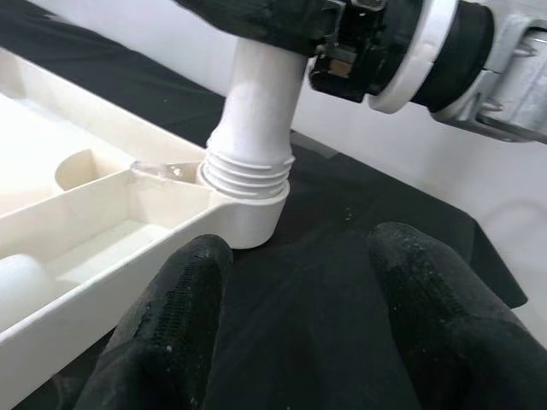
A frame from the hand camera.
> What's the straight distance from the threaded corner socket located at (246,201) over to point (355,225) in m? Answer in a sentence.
That's roughly 0.131 m.
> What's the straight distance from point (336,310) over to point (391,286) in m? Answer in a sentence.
That's roughly 0.148 m.
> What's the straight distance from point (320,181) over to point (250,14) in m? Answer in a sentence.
That's roughly 0.227 m.
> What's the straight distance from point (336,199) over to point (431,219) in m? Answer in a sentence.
That's roughly 0.104 m.
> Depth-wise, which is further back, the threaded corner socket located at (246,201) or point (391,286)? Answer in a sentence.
The threaded corner socket located at (246,201) is further.
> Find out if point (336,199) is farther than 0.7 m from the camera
No
